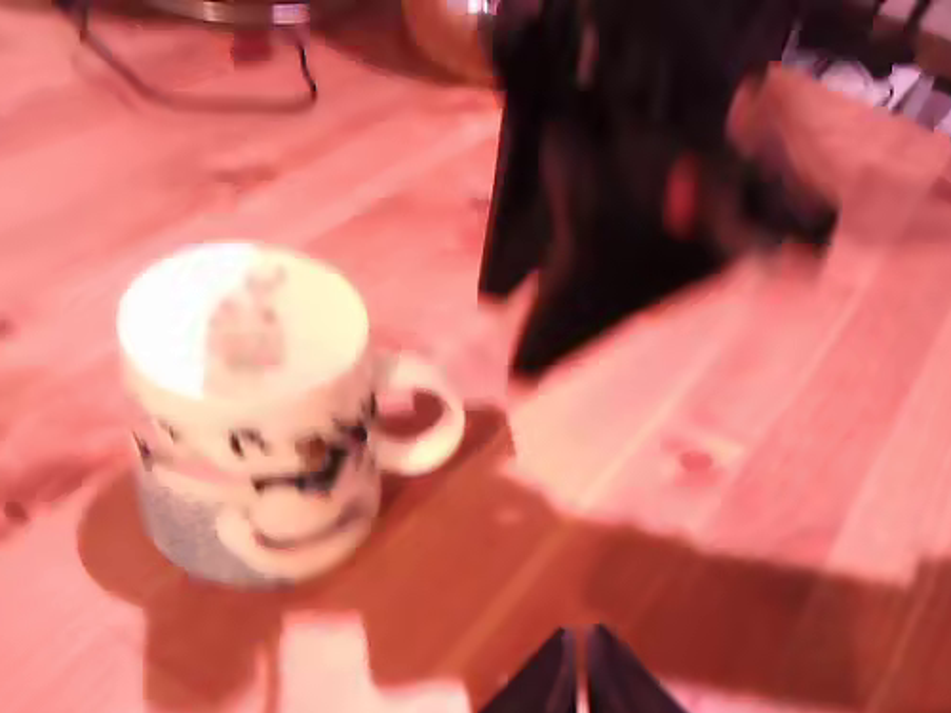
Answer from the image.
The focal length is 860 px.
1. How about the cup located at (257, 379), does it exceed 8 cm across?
Yes
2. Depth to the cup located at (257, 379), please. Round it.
24 cm
